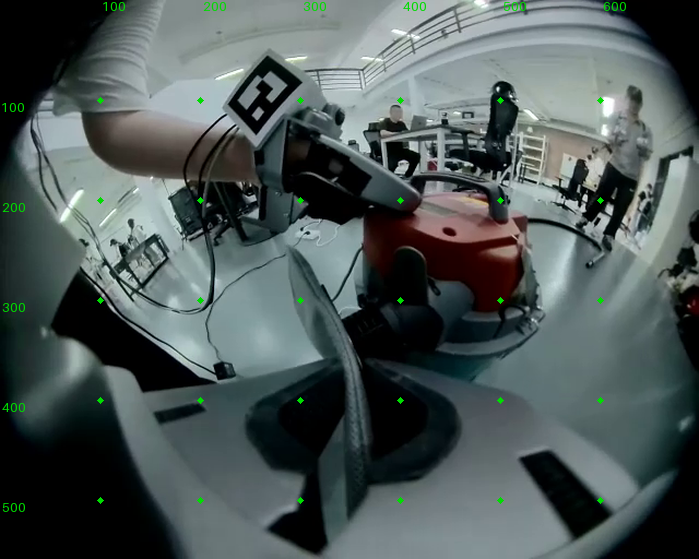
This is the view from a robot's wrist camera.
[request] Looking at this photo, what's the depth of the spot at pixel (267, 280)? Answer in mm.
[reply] 901 mm.
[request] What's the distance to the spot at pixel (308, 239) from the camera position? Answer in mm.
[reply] 1220 mm.
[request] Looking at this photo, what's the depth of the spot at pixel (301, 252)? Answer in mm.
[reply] 1083 mm.
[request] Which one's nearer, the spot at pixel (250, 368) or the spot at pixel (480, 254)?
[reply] The spot at pixel (480, 254).
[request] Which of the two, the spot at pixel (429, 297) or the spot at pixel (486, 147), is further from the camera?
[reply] The spot at pixel (486, 147).
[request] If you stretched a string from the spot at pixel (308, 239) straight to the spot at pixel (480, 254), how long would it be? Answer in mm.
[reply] 1220 mm.
